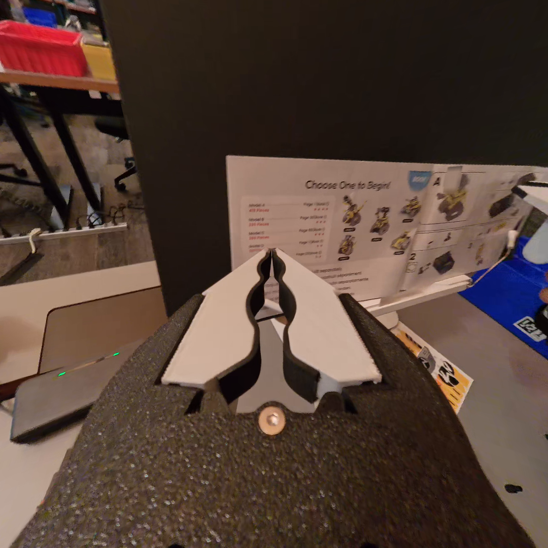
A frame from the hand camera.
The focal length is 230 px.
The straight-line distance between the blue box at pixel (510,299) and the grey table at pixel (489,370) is 0.145 meters.
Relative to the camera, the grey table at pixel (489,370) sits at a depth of 0.370 meters.
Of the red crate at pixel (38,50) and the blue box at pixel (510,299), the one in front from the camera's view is the blue box.
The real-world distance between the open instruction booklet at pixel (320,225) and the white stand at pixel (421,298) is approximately 0.167 meters.
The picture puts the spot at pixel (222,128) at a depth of 0.122 meters.
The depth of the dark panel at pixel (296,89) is 0.130 meters.
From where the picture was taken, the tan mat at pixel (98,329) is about 0.315 meters away.
